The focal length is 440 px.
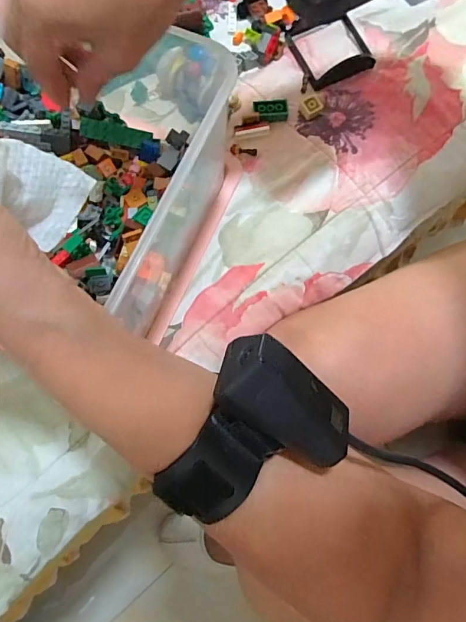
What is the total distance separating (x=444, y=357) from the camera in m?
0.334

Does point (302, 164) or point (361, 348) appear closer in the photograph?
point (361, 348)

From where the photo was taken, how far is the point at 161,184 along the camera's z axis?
0.369 metres

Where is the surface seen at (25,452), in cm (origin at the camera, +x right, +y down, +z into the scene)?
(-15.4, 10.5, 31.5)

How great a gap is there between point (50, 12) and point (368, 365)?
28.7cm

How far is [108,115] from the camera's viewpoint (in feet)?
1.269

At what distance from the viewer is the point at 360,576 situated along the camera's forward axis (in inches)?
7.93

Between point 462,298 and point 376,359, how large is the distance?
94 mm

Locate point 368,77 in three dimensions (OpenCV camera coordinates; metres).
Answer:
(0.129, -0.222, 0.424)

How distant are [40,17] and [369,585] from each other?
0.332 meters

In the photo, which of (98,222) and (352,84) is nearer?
(98,222)

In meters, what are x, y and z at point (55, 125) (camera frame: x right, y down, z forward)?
(-0.151, -0.158, 0.369)

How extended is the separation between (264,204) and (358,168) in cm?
9.3

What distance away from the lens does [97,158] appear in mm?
384

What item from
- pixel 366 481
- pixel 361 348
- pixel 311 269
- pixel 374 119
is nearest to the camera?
pixel 366 481

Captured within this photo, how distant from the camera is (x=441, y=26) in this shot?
1.461 feet

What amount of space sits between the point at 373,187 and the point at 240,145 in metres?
0.125

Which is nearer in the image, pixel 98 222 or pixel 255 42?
pixel 98 222

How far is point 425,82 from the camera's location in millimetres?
420

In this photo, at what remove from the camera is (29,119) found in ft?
1.189

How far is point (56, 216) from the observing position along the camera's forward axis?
24.1cm

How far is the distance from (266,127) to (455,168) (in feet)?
0.577

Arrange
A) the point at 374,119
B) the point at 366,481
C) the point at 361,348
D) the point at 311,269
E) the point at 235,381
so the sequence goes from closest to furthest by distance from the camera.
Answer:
1. the point at 235,381
2. the point at 366,481
3. the point at 361,348
4. the point at 311,269
5. the point at 374,119
